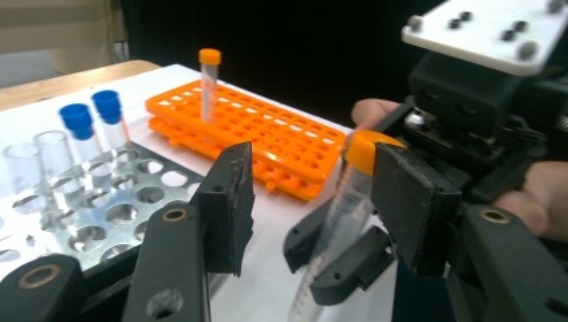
The blue cap at pixel (x=105, y=98) is how far from the orange-capped tube at pixel (x=209, y=55) in metres?
approx. 0.135m

Compare the depth of the blue cap at pixel (x=105, y=98) and the orange cap at pixel (x=359, y=154); which is closer to the camera?
the orange cap

Tell me the width of the blue cap at pixel (x=105, y=98) in the real world. Measure in metres.
approx. 0.014m

